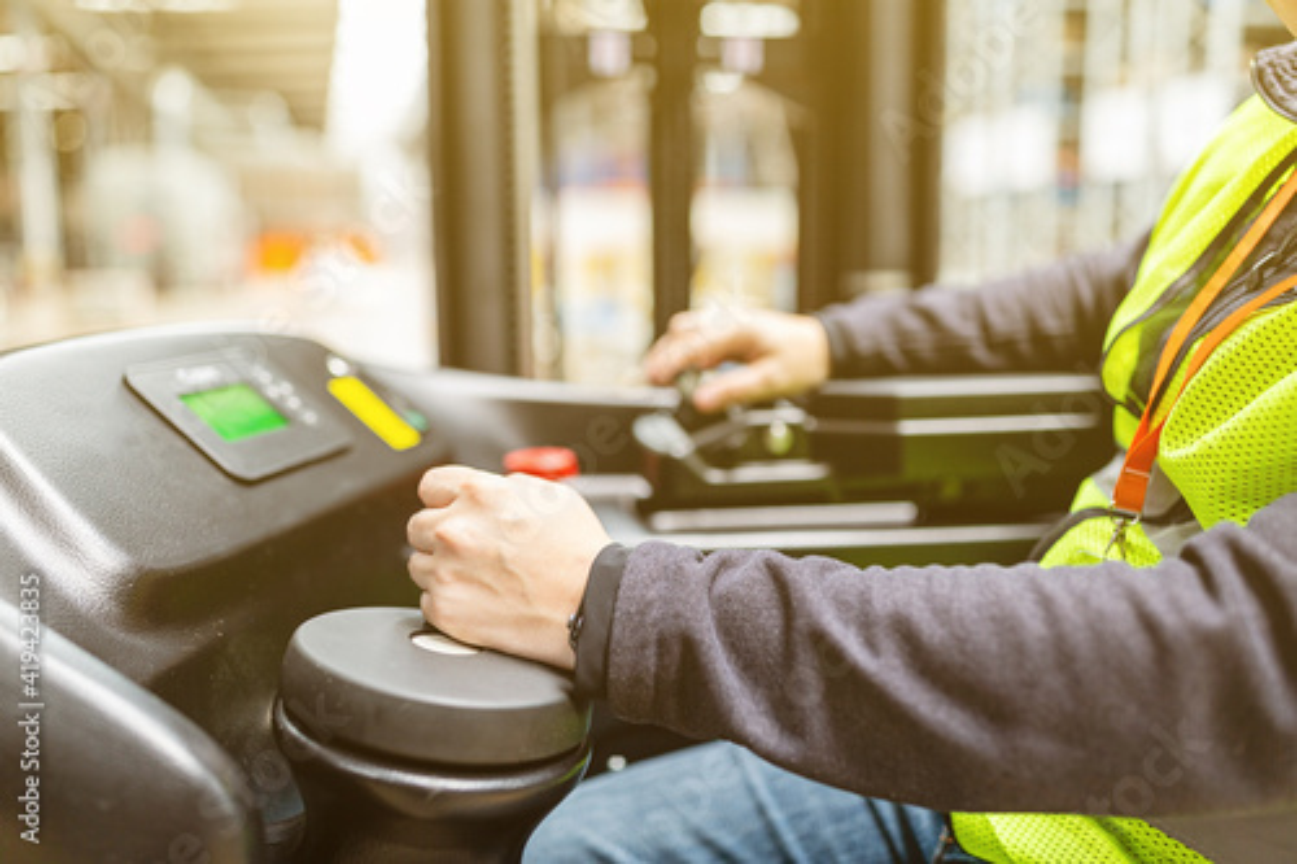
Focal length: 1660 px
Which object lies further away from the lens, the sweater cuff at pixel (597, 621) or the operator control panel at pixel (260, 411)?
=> the operator control panel
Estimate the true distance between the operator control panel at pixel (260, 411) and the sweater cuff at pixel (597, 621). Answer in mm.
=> 317 mm
